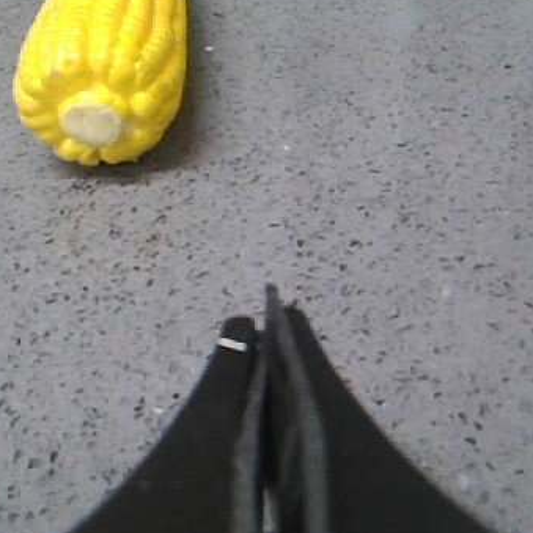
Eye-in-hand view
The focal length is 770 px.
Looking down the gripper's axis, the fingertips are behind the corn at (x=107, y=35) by 5.0 in.
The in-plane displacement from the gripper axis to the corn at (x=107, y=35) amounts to 1.8 in left and 1.0 in up.
